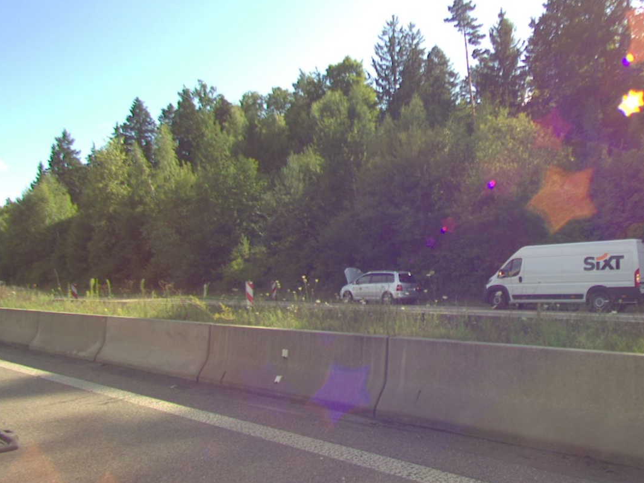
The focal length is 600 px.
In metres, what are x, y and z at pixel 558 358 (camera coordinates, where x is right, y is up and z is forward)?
(2.03, -0.97, 4.93)

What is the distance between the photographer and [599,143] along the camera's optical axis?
49.5m

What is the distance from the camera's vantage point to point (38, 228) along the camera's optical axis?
8024 centimetres

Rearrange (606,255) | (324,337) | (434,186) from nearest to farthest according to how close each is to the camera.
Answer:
1. (324,337)
2. (606,255)
3. (434,186)

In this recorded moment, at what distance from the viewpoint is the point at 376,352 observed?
21.4ft

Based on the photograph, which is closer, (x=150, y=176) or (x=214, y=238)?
(x=214, y=238)

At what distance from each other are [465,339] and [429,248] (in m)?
27.3

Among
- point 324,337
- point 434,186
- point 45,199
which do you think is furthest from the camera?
point 45,199

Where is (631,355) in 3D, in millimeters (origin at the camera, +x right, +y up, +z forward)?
(2477, -886, 4563)

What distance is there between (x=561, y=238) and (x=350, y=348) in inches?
875

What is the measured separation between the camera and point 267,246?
4641cm

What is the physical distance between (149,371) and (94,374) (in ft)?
2.74

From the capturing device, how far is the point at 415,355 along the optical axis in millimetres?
6130

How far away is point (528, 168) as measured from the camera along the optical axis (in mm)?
29305

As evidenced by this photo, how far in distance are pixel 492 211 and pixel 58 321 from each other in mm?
20279

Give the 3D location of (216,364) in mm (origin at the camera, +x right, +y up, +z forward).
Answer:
(-1481, -1715, 8697)

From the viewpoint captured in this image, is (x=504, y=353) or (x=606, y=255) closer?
(x=504, y=353)

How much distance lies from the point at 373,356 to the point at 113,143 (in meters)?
61.9

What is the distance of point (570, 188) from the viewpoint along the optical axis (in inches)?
1052

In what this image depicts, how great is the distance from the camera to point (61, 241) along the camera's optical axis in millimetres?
78588

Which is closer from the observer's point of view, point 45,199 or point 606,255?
point 606,255

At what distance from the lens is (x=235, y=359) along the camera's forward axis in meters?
8.44

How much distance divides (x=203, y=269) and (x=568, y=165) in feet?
103
